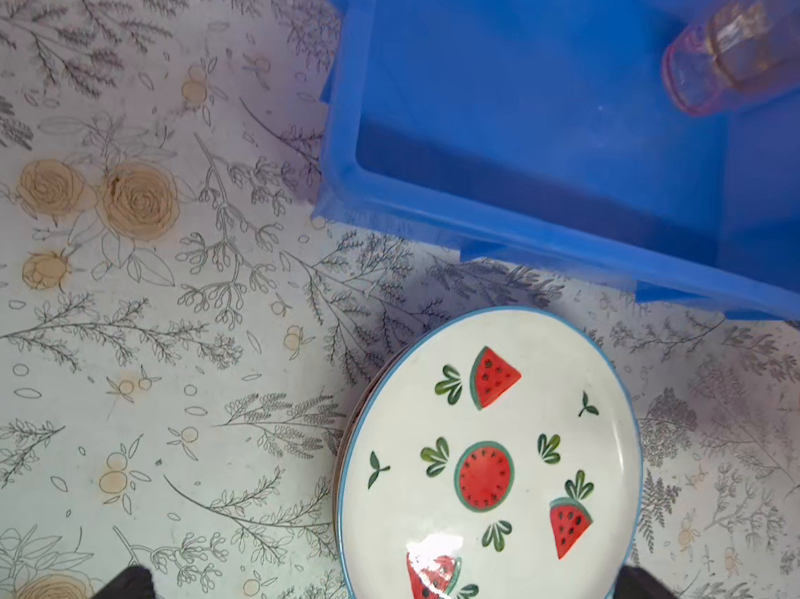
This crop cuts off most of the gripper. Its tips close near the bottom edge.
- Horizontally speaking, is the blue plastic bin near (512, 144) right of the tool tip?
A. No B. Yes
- B
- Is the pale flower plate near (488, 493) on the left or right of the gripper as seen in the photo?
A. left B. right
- B
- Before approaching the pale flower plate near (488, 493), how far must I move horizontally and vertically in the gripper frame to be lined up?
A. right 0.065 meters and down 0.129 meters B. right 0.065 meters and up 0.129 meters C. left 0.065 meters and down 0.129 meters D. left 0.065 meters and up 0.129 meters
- A
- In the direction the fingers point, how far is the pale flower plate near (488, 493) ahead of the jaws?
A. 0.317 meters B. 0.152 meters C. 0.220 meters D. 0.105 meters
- B
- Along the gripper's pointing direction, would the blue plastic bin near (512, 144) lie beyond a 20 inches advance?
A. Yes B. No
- B
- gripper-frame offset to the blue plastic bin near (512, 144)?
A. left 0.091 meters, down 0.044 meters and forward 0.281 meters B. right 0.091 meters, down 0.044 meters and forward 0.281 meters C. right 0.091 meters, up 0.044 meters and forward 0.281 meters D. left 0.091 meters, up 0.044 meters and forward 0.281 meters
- C
